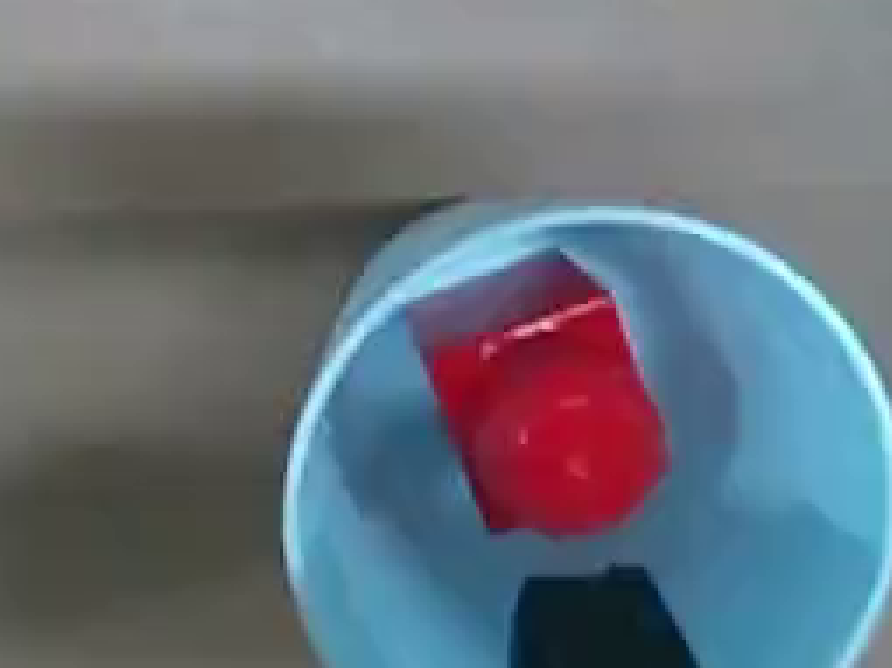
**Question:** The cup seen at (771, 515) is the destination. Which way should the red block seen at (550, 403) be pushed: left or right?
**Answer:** right

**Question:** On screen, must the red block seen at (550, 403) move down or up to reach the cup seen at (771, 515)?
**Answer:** down

